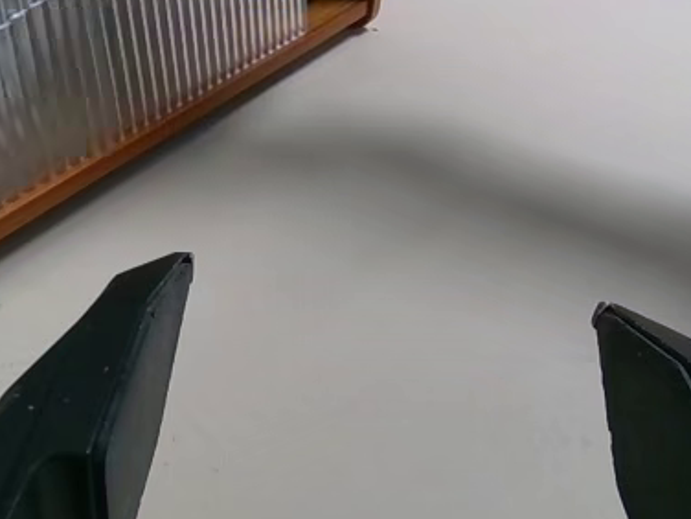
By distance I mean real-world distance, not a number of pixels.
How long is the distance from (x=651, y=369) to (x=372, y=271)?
21.4 cm

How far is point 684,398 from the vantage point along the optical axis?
8.4 cm

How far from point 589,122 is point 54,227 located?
30.0cm

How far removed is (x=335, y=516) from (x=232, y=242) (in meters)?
0.134

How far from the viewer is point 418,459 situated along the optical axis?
0.767 ft

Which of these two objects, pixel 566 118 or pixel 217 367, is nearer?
pixel 217 367

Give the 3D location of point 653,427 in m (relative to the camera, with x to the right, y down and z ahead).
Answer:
(0.039, 0.021, 0.091)

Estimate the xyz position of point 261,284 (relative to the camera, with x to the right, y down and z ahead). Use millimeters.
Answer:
(-34, 10, 292)

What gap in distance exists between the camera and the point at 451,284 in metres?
0.303

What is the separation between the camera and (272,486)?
0.221m

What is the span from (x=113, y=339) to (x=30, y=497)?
0.020 m

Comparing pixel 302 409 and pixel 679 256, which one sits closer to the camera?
pixel 302 409

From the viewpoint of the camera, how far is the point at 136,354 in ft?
0.262

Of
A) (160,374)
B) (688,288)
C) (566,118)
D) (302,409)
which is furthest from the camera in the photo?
(566,118)

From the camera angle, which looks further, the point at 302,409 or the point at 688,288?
the point at 688,288

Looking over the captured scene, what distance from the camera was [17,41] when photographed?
9.93 inches

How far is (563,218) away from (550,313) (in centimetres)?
7.1

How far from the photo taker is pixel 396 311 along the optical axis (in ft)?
0.942

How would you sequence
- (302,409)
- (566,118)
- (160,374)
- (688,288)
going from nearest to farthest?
(160,374), (302,409), (688,288), (566,118)

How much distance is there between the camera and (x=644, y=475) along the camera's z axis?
0.306 feet

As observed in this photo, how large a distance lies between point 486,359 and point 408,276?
52mm

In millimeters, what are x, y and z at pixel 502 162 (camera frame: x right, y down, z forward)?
(83, -51, 380)

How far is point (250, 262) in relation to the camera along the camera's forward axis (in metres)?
0.302
